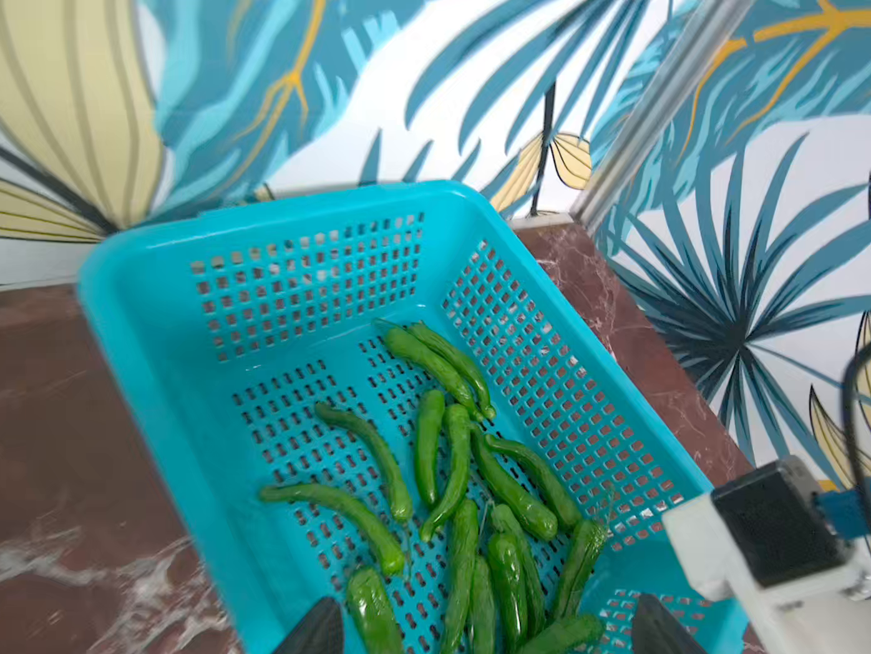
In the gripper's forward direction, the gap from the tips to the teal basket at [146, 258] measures 156 mm.
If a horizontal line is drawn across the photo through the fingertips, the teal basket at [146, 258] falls above it.
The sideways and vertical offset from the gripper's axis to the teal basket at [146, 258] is 174 mm left and 40 mm up.
